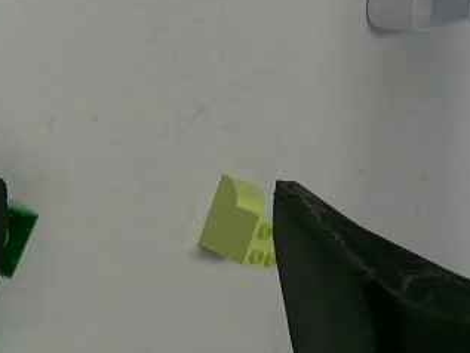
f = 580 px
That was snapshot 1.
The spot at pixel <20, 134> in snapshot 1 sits 0.263m from the camera.
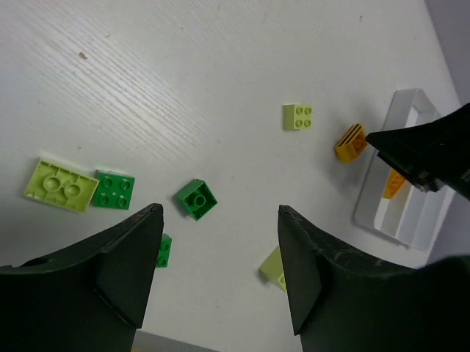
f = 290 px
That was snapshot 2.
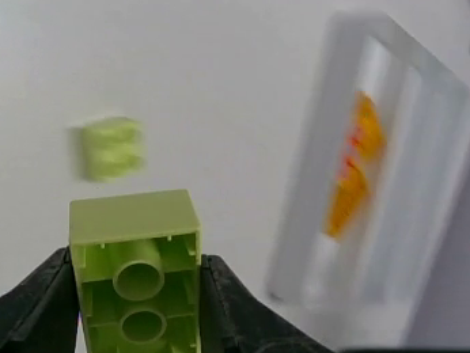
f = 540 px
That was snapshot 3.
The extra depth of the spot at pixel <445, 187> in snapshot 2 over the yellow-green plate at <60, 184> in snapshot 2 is 0.410m.
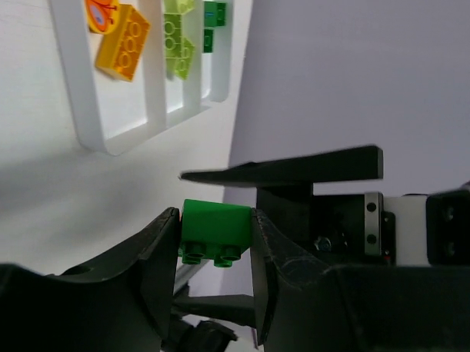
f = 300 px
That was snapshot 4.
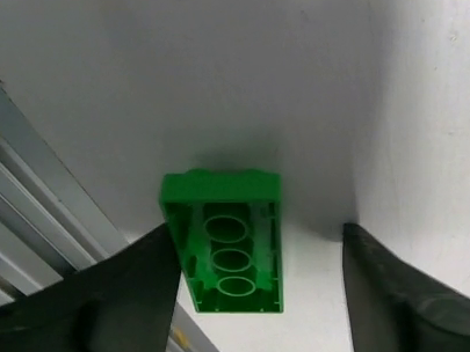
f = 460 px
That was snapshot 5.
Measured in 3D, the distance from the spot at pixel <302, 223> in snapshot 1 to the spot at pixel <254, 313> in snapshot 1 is 0.334m.
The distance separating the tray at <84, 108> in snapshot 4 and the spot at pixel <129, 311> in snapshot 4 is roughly 0.249m.
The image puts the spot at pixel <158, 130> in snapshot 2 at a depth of 0.294m.
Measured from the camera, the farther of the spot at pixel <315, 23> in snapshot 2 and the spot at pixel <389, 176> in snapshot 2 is the spot at pixel <389, 176> in snapshot 2.
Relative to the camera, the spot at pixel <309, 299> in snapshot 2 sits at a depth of 0.091m.
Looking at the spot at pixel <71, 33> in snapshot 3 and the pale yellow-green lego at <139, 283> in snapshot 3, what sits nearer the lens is the pale yellow-green lego at <139, 283> in snapshot 3.
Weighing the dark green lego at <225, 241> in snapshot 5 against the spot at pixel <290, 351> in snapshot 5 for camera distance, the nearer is the dark green lego at <225, 241> in snapshot 5.
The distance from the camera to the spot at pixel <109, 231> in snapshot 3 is 0.125m.
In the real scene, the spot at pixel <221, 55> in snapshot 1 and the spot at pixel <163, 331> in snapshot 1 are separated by 0.176m, point to point.
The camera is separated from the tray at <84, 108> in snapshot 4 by 0.270m.
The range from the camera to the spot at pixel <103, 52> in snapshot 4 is 0.281m.
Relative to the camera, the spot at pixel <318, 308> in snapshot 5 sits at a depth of 0.183m.
